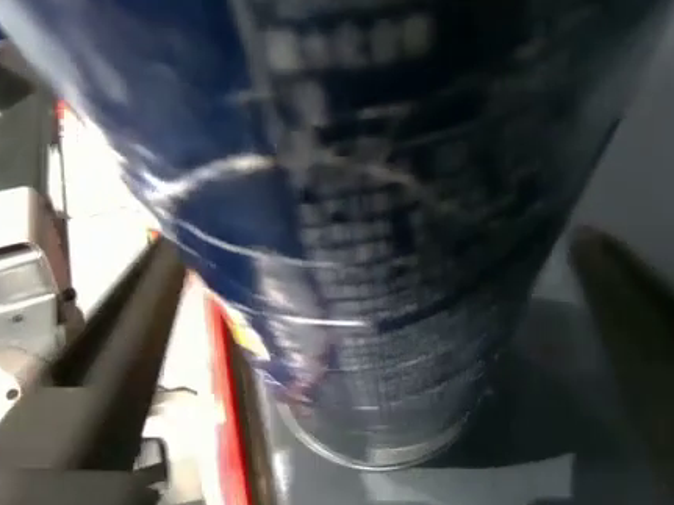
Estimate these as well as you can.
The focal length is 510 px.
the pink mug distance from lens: not in the image
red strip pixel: (224, 399)
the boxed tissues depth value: boxed tissues not found
